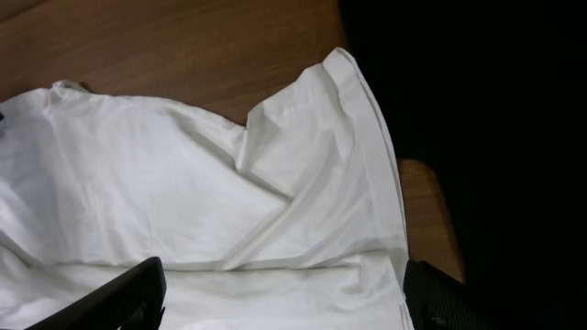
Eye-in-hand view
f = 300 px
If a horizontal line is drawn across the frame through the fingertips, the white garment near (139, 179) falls above it.
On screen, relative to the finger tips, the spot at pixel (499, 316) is lower.
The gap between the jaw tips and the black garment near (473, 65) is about 29 centimetres.
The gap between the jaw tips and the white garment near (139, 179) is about 35 centimetres.
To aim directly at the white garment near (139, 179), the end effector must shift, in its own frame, down.
